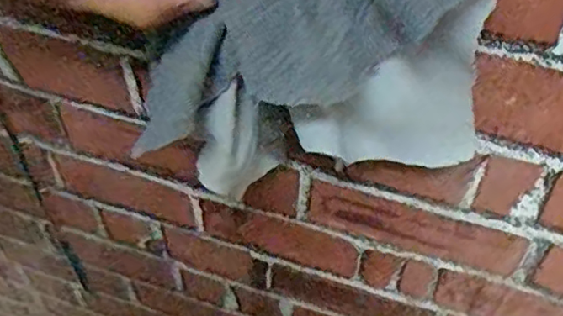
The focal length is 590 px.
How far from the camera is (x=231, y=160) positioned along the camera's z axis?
255 millimetres

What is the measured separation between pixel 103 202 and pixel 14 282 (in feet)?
0.81

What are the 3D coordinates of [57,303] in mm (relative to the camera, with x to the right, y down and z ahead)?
(-205, 134, 586)

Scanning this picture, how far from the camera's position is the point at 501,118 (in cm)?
23.1

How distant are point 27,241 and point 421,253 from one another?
33.4 centimetres

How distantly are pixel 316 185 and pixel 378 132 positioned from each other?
0.07 metres

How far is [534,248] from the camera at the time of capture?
28.2 cm

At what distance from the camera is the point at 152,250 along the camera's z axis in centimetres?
43.0

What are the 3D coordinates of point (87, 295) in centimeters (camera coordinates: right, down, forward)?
(-16.6, 11.8, 54.2)

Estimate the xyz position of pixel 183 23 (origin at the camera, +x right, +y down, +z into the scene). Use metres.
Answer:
(-0.037, -0.051, 0.228)

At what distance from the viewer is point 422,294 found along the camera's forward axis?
348 millimetres

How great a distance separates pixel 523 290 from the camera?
30.9 cm

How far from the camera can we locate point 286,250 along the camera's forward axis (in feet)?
1.20

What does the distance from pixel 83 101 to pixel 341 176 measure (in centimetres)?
14.3

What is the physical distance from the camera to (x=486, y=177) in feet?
0.85

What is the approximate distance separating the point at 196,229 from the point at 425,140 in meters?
0.19

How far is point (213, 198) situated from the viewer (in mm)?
352
